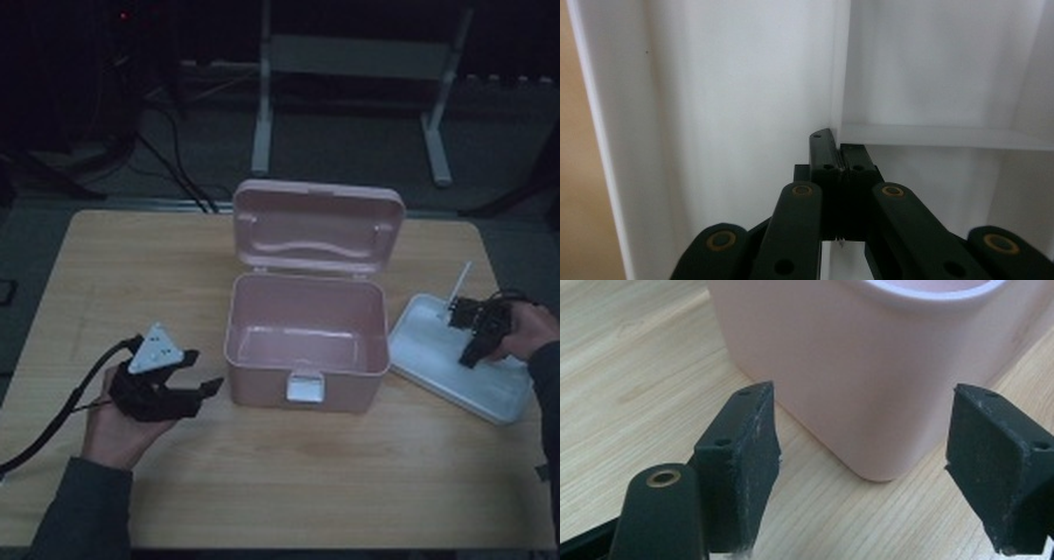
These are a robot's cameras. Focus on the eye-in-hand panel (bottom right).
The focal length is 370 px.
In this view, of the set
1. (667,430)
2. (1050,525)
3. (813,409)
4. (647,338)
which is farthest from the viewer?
(647,338)

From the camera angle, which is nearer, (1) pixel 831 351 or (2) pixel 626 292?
(1) pixel 831 351

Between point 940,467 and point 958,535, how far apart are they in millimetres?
38

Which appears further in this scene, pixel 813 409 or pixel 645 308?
pixel 645 308

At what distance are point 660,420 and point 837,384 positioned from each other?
0.128 metres

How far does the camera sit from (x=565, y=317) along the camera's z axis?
0.288 metres

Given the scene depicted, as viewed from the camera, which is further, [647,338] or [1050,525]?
[647,338]

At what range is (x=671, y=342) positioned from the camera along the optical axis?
270mm

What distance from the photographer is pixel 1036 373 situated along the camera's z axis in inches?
9.51

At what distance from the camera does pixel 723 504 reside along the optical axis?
7.7cm

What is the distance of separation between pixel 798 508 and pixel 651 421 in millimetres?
107

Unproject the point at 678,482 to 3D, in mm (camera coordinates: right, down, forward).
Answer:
(-24, 12, 71)

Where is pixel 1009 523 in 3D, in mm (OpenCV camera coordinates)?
(43, 22, 77)

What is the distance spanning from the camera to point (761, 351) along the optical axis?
0.199 m

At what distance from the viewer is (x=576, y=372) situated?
0.842 ft

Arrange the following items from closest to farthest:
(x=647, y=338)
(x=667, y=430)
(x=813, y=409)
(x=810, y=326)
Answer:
(x=810, y=326)
(x=813, y=409)
(x=667, y=430)
(x=647, y=338)

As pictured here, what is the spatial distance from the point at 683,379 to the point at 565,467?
0.270ft

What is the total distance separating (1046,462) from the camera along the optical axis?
2.73 inches

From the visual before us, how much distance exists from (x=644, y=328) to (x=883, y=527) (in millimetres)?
222

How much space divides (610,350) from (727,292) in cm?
13.1

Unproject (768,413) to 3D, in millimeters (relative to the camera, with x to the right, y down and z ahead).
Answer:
(-10, -2, 97)

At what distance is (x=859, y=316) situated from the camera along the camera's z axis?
116 mm

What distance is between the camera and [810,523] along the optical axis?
192mm
